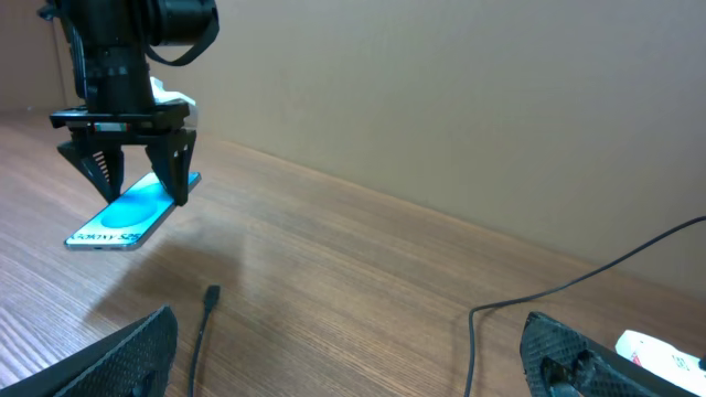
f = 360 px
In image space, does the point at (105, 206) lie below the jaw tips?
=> no
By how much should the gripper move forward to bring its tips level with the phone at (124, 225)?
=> 0.216 metres
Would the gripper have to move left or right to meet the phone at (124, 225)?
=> left
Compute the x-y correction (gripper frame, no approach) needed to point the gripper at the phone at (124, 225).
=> left by 0.211 metres; down by 0.089 metres
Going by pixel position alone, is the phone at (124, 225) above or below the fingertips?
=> above
